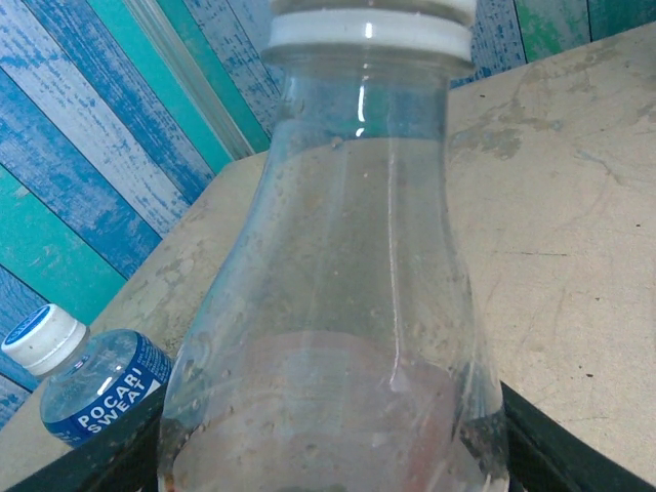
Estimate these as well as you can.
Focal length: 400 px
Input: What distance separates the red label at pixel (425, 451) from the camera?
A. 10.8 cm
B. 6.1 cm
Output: B
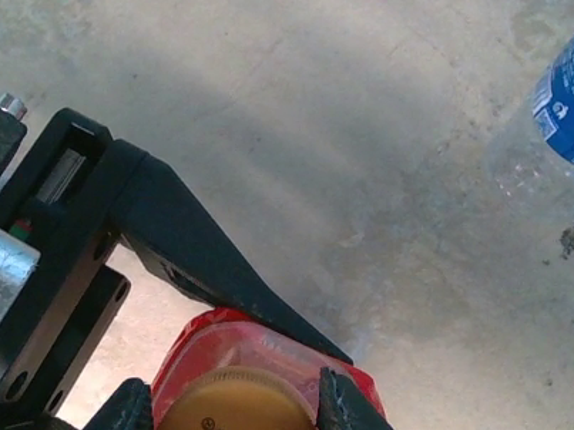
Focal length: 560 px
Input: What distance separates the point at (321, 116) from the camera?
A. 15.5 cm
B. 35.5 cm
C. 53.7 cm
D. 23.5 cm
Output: B
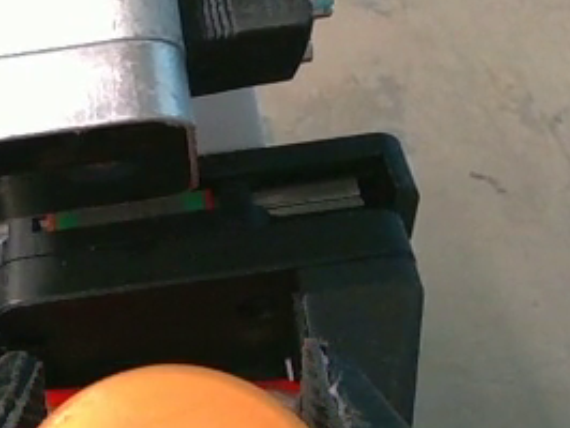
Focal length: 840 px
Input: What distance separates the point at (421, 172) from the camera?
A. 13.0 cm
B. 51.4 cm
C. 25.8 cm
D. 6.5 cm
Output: B
